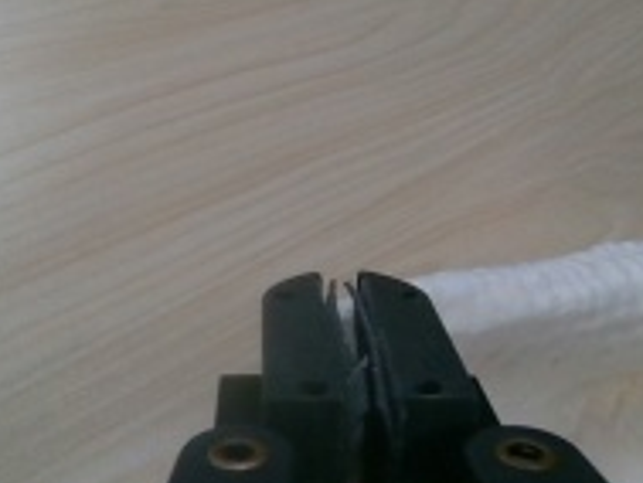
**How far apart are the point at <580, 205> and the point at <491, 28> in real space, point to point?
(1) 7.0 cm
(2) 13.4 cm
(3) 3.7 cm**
(2)

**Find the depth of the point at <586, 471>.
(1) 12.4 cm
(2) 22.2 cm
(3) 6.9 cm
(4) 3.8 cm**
(3)

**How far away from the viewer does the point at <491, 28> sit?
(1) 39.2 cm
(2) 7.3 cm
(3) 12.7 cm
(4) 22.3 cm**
(1)

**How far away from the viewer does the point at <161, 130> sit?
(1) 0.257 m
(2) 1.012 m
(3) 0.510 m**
(1)

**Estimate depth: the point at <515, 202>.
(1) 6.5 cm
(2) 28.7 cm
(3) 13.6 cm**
(2)

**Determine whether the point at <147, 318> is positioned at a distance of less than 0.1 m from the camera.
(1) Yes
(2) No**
(2)

